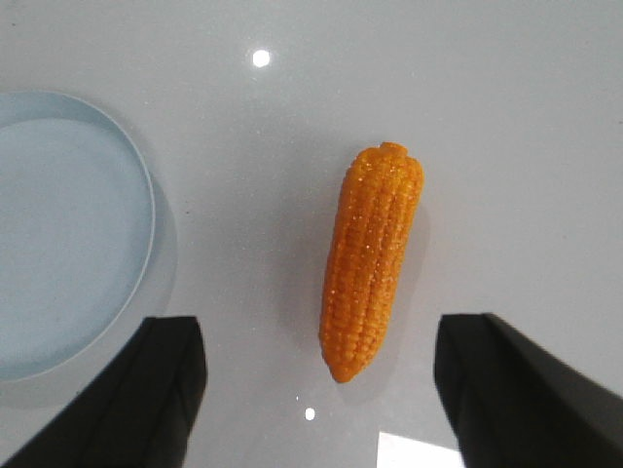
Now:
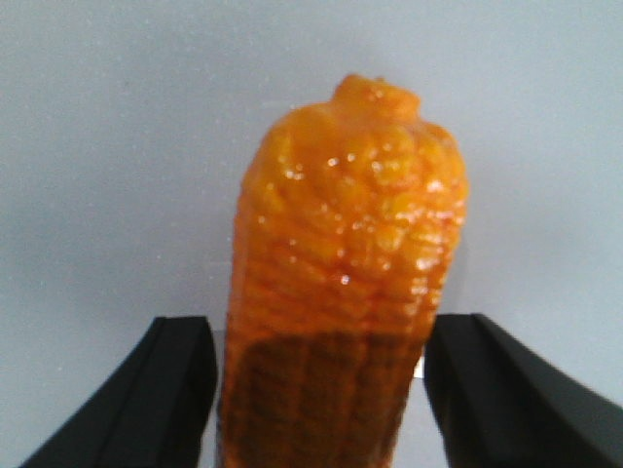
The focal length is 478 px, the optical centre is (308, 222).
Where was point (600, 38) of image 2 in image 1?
[476, 145]
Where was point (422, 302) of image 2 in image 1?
[407, 207]
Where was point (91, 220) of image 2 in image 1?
[274, 202]
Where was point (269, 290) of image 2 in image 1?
[356, 199]
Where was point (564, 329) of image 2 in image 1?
[472, 259]
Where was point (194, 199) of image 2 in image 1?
[317, 195]
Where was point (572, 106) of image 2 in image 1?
[468, 168]
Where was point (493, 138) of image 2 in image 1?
[438, 178]
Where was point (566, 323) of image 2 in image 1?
[473, 256]
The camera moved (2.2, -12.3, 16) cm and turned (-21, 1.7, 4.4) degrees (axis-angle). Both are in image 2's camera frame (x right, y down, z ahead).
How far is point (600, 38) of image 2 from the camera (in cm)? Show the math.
Same point in image 1: (476, 145)
Lens distortion: small
Corrected for the turn = (476, 145) rotated by (21, -1.7, -4.4) degrees = (469, -68)
Shift in x = 469 − 600 = -131 px
Pixels from centre = 469 − 308 = 161 px
Depth = (focal length × move right − pixels from centre × move ahead) / shift = (478 × 2.2 − 161 × 16) / (-131) = (1051.6 − 2576) / (-131) = -1524.4 / (-131) = 11.6 cm
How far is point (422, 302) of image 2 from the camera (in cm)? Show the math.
Same point in image 1: (407, 207)
Lens distortion: small
Corrected for the turn = (407, 207) rotated by (21, -1.7, -4.4) degrees = (391, 14)
Shift in y = 14 − 302 = -288 px
Pixels from centre = 14 − 222 = -208 px
Depth = (focal length × move down − pixels from centre × move ahead) / shift = (478 × (-12.3) − (-208) × 16) / (-288) = (-5879.4 − (-3328)) / (-288) = -2551.4 / (-288) = 8.9 cm
